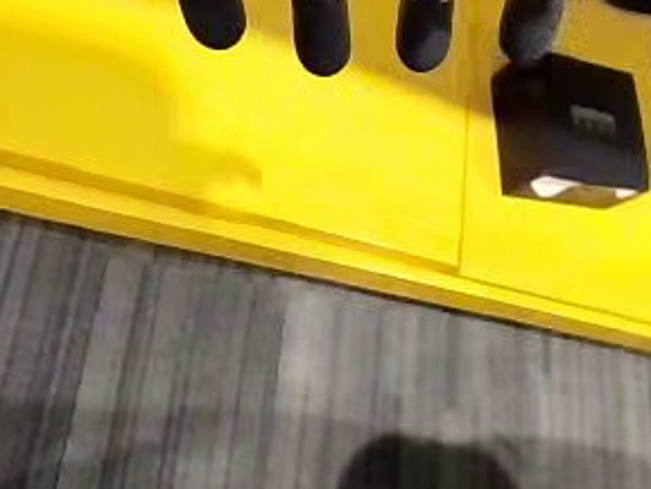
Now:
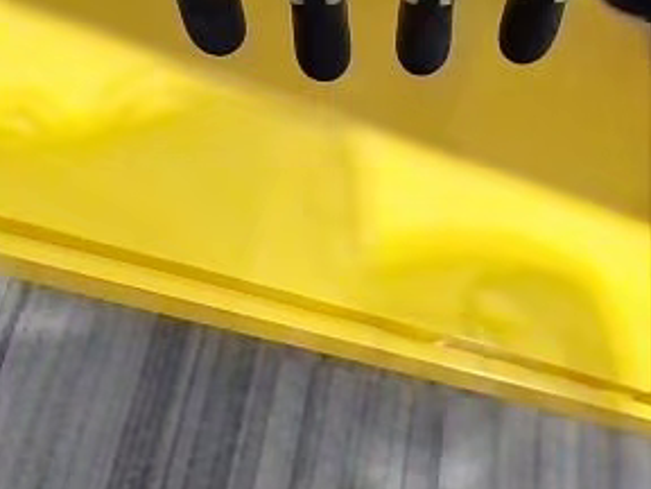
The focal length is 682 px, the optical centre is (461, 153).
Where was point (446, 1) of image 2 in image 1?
on the gripper
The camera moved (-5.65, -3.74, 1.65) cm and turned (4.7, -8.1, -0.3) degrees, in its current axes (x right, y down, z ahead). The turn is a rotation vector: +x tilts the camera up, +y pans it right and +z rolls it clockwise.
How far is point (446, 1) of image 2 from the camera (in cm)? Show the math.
In image 1: it moves with the camera, so can't triangulate
Depth ≈ 17.2 cm
